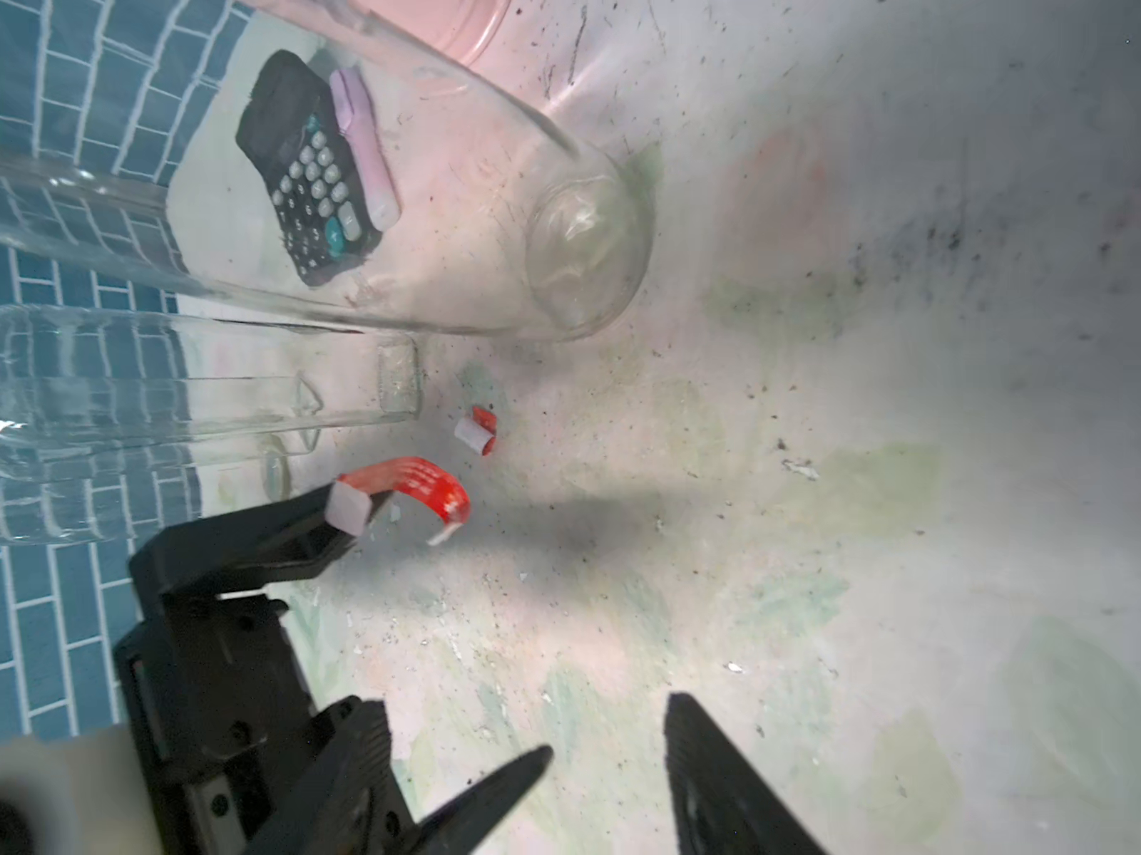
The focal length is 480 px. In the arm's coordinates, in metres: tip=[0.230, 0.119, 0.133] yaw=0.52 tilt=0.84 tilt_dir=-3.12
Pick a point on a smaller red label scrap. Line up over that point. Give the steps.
Smaller red label scrap: at (479, 433)
Going straight down, the gripper lands at: (747, 562)
Offset right in the image: about -0.143 m
Offset up in the image: about 0.037 m
Image right, in the arm's axes = (cos(yaw), sin(yaw)) = (cos(0.52), sin(0.52)) = (0.868, 0.497)
Image up, in the arm's axes = (-sin(yaw), cos(yaw)) = (-0.497, 0.868)
Move = offset right * image right + offset up * image up = -0.143 * (0.868, 0.497) + 0.037 * (-0.497, 0.868) = (-0.143, -0.039) m
Goal = tip + move = (0.230, 0.119) + (-0.143, -0.039) = (0.087, 0.080) m
Length of the move = sqrt((-0.143)^2 + (-0.039)^2) = 0.148 m
Lined up before moving (within 0.02 m)? 0.148 >= 0.02, so no
